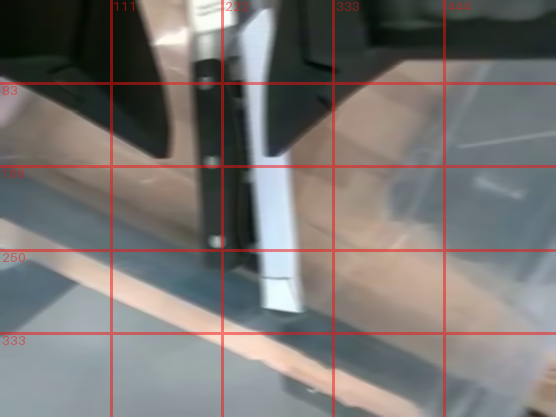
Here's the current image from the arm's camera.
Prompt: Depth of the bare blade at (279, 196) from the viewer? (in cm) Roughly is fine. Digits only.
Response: 15

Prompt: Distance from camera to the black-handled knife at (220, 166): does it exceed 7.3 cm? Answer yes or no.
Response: yes

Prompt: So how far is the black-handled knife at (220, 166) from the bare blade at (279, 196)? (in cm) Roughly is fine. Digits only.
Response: 4

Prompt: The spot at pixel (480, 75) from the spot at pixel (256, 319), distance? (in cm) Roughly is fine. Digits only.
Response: 19

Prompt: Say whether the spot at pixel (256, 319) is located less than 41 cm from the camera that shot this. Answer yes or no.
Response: yes

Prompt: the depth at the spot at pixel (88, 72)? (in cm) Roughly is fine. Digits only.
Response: 6

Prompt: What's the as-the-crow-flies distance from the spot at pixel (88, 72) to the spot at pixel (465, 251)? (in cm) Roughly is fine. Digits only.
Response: 23

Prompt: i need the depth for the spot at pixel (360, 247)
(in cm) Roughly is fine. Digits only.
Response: 23

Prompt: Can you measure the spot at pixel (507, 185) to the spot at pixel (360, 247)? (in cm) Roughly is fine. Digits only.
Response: 9

